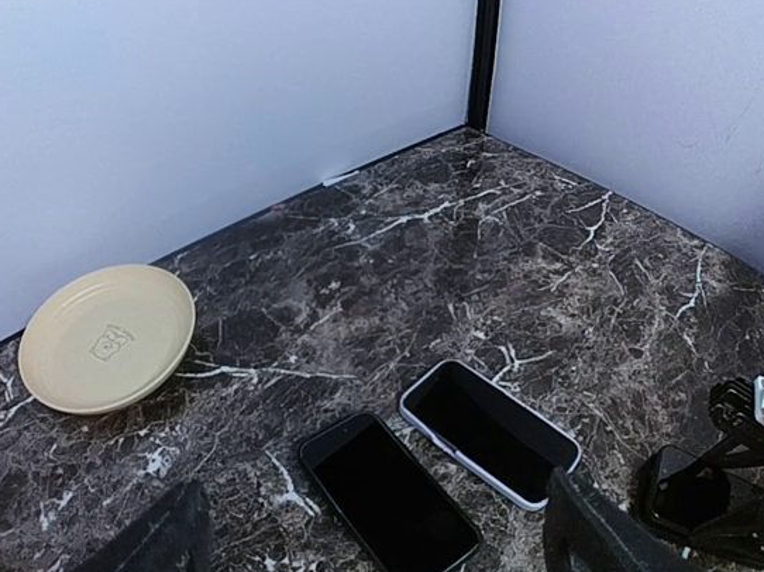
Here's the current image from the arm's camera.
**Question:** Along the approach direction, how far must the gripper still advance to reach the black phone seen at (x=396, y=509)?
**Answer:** 0.154 m

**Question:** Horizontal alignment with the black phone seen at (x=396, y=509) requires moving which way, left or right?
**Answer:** right

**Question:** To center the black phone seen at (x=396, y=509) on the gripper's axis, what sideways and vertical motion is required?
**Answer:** 0.018 m right, then 0.216 m down

